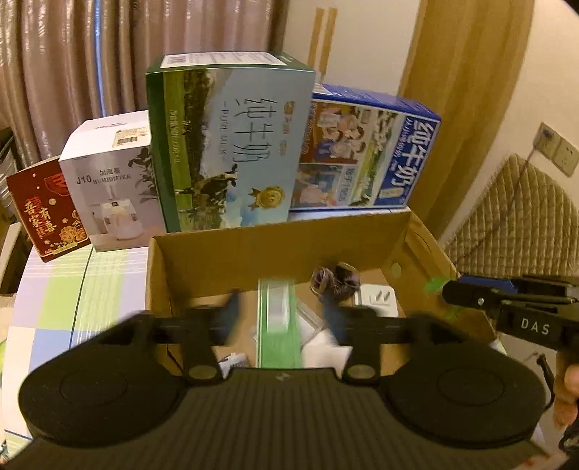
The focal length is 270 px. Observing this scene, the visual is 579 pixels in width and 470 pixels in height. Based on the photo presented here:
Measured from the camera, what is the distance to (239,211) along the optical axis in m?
0.420

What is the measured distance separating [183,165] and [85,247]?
0.811 ft

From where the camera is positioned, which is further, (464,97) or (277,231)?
(464,97)

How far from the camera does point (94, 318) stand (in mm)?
299

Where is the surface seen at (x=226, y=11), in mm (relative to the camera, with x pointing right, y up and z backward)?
(-246, 955, -879)

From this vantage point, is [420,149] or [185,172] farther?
[420,149]

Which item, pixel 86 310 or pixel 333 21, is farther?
pixel 333 21

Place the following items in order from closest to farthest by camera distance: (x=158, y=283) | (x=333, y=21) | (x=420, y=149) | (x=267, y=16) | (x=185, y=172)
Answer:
(x=158, y=283) → (x=185, y=172) → (x=420, y=149) → (x=333, y=21) → (x=267, y=16)

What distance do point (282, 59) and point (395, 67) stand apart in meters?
0.314

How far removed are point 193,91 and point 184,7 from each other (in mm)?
967

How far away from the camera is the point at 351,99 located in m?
0.375

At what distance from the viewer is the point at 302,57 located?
0.831m

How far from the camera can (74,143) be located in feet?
0.895

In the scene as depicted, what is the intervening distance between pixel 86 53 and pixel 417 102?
1.244 m

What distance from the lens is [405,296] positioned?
1.236 ft

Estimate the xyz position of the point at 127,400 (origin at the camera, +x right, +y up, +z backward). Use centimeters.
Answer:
(-3.5, -3.8, -4.4)

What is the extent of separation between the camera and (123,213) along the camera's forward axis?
345mm

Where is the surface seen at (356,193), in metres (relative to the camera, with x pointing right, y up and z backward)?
(0.143, 0.070, -0.510)

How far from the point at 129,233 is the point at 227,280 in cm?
18.0

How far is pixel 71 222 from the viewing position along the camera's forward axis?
1.099 ft

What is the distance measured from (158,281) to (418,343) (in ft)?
0.762

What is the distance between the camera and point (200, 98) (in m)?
0.272

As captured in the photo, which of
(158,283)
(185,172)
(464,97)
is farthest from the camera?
(464,97)
